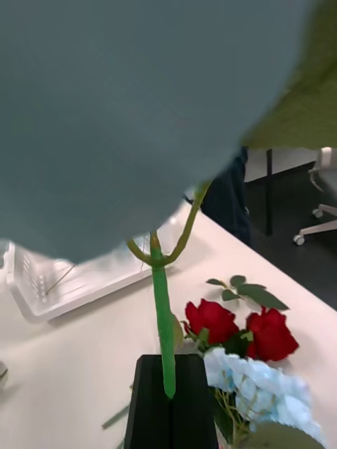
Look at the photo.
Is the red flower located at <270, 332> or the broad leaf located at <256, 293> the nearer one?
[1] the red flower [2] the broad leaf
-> 1
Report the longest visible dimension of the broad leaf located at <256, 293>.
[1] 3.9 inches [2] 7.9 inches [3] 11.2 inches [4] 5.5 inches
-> 1
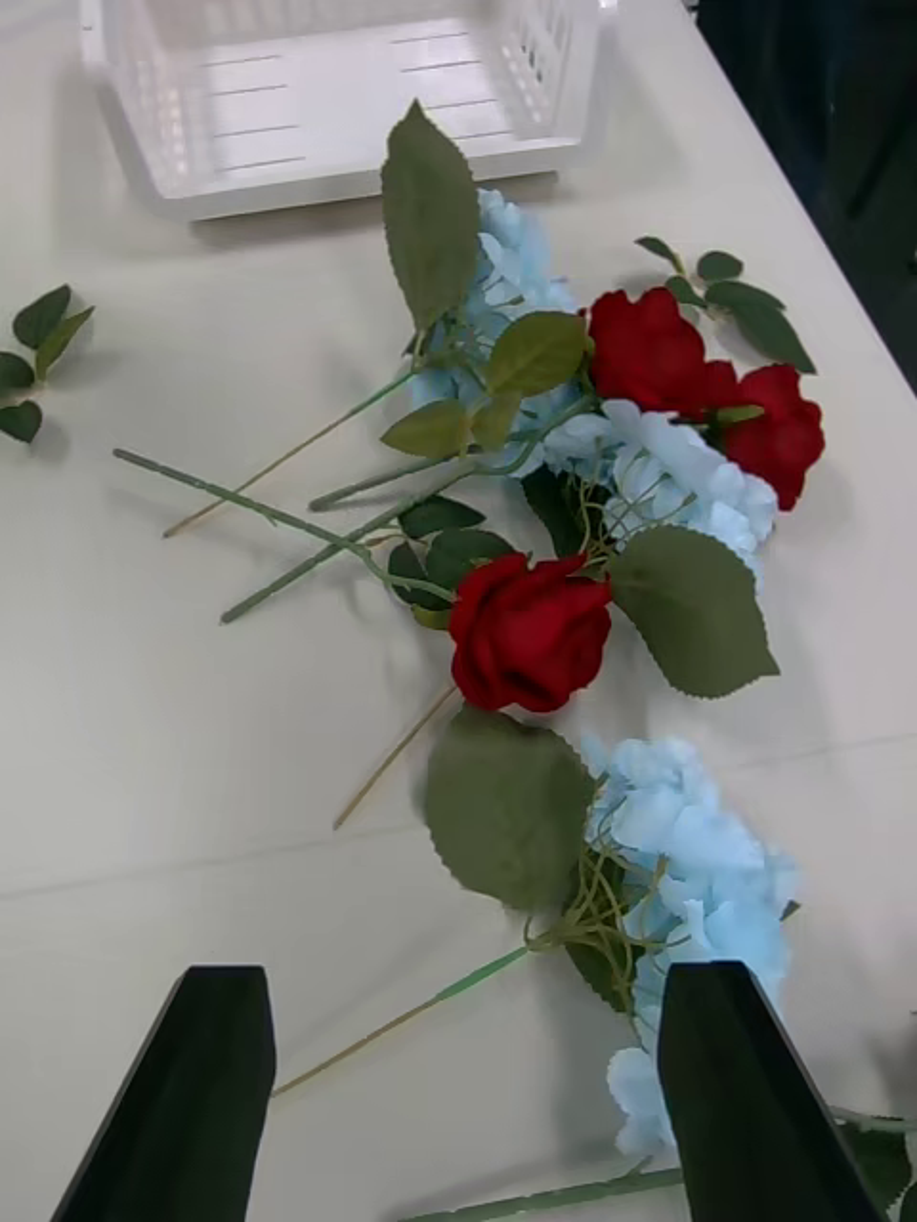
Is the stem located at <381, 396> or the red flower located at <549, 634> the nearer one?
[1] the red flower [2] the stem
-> 1
